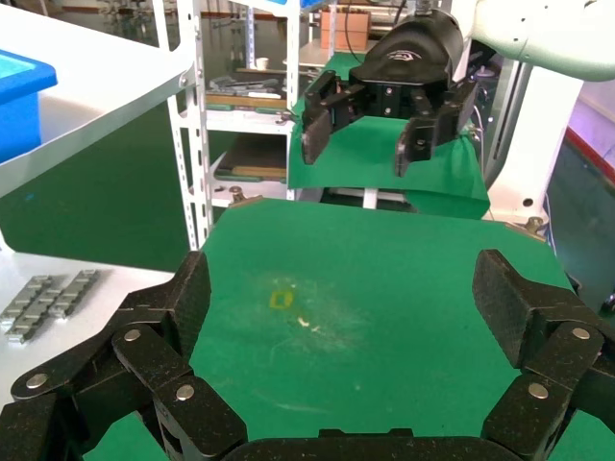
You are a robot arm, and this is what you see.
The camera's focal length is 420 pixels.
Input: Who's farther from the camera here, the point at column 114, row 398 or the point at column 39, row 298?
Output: The point at column 39, row 298.
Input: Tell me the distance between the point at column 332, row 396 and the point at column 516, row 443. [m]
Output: ~0.426 m.
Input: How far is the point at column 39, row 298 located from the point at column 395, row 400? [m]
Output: ~0.589 m.
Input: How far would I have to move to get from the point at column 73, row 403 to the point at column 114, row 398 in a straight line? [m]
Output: ~0.010 m.
